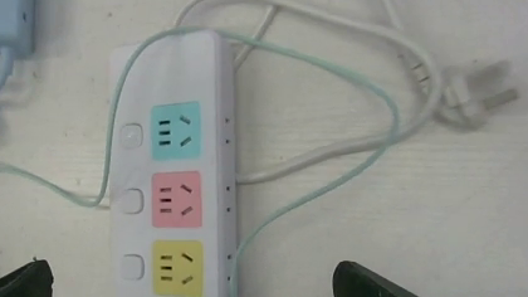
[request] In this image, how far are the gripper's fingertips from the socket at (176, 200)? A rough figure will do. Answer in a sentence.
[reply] The socket at (176, 200) is 16 cm away.
